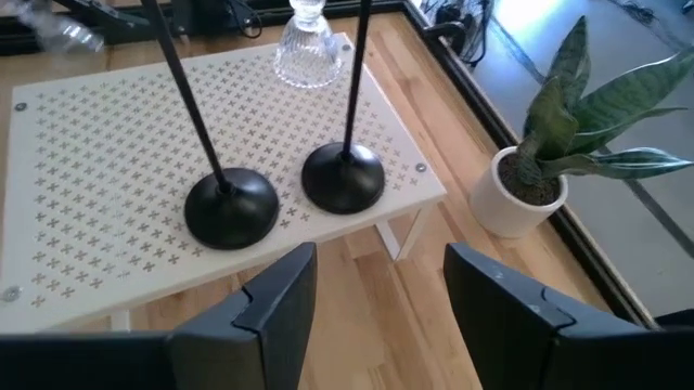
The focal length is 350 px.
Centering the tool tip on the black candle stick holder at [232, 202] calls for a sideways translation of 10 centimeters left.
